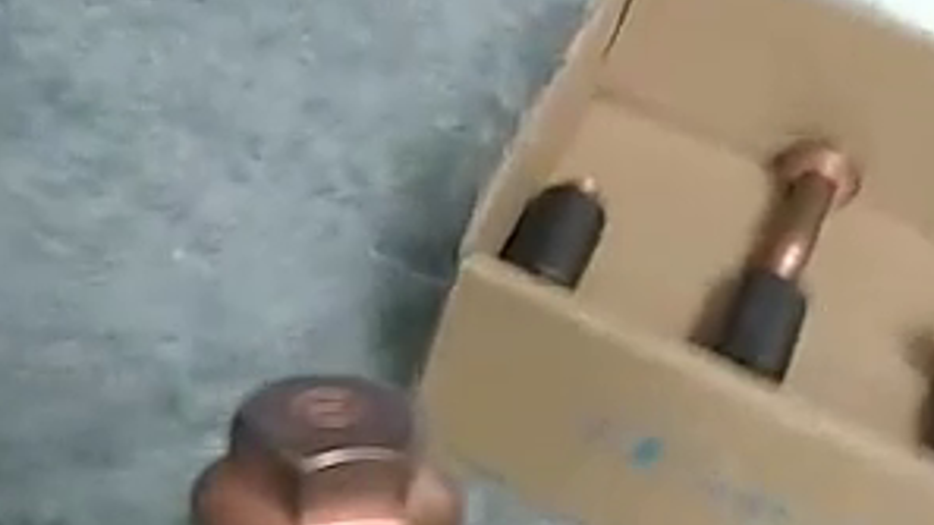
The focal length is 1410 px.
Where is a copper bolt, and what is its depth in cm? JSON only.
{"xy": [322, 491], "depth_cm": 11.3}
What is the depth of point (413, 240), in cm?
33.7
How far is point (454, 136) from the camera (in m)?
0.370
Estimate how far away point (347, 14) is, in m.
0.400
